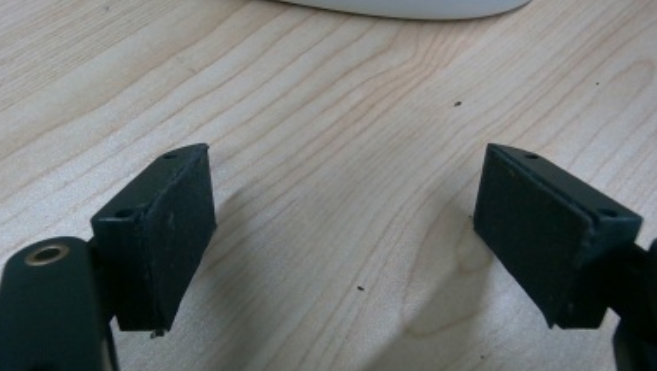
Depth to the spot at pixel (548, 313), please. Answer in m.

I'd estimate 0.071 m.

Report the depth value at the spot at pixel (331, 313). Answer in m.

That's 0.097 m.

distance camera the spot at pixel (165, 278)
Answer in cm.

Roughly 6.8 cm.

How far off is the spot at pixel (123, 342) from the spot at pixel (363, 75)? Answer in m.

Just about 0.106 m.

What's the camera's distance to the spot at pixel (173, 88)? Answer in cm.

It's about 12.4 cm away.

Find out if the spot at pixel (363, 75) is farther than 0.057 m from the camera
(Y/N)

Y.

